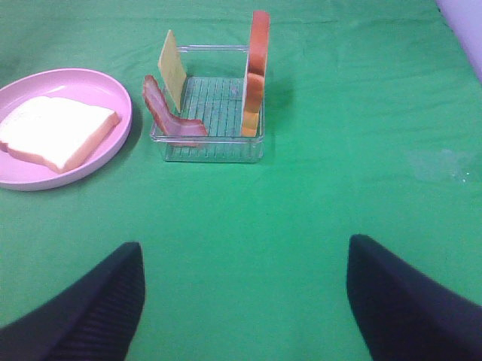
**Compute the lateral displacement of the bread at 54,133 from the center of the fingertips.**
Around 0.223 m left.

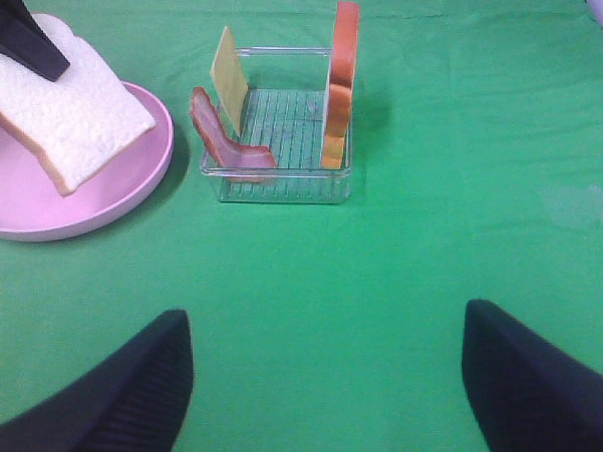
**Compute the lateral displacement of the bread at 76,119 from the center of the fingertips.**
Around 0.195 m left.

